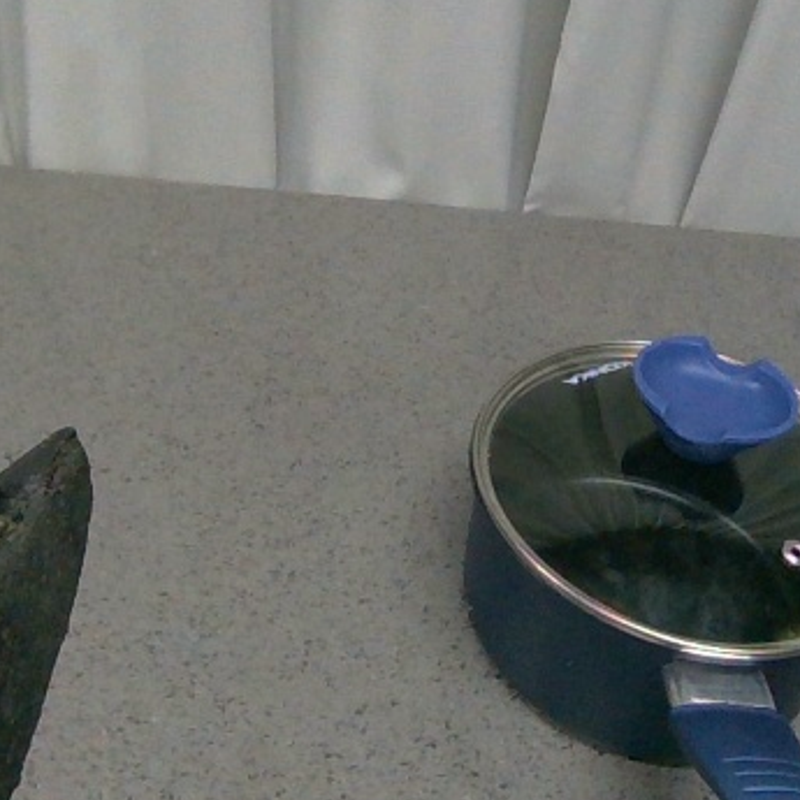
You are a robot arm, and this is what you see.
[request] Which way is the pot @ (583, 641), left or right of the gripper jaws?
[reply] right
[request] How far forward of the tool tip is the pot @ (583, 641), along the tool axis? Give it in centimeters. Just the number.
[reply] 14.5
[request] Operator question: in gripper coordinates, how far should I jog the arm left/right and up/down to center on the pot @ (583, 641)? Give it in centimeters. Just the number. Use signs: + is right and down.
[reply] [6.1, 20.6]
